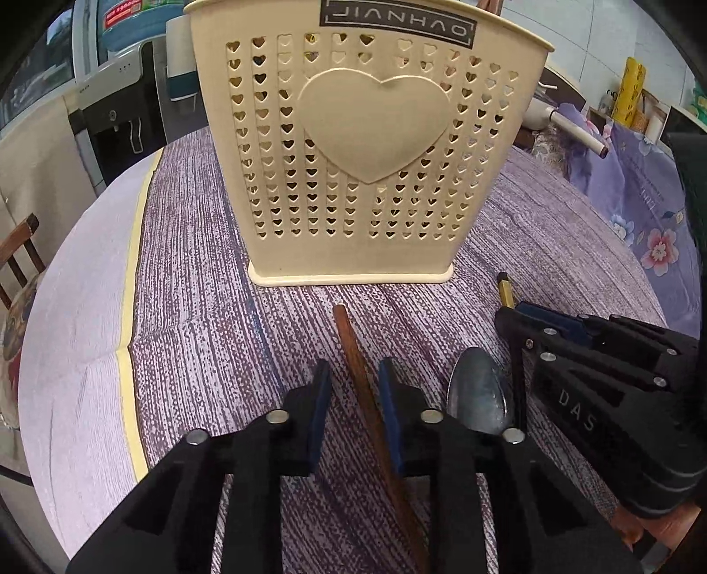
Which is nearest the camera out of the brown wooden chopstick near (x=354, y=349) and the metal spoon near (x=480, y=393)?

metal spoon

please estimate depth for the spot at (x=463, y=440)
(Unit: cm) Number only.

6.3

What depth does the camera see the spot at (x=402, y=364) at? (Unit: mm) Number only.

135

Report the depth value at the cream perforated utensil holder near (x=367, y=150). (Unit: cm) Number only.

9.6

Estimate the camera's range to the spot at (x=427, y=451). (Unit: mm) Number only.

63

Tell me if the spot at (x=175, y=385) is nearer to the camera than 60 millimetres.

No

